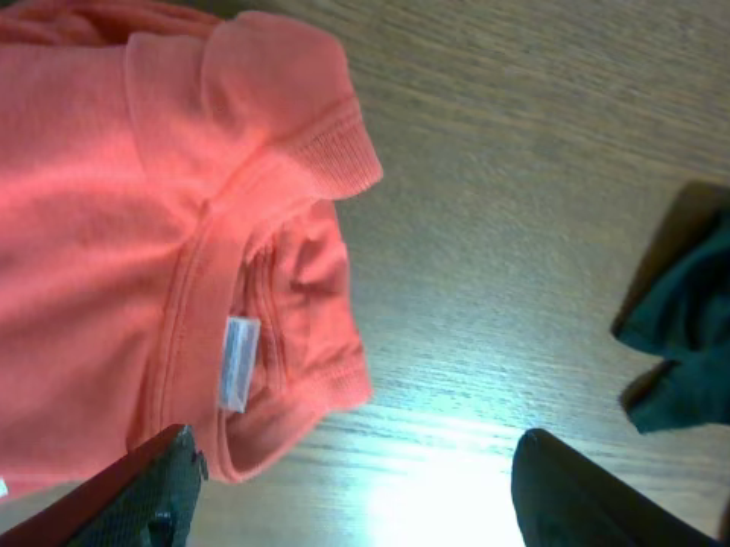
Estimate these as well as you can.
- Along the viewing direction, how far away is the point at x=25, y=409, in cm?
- 16.0 cm.
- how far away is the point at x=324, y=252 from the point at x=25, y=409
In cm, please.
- 11.4 cm.
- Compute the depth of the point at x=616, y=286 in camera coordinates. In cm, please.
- 25.7 cm.
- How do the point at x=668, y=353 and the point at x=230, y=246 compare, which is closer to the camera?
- The point at x=230, y=246.
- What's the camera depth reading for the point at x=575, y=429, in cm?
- 27.4 cm.
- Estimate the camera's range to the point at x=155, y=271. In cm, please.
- 17.0 cm.
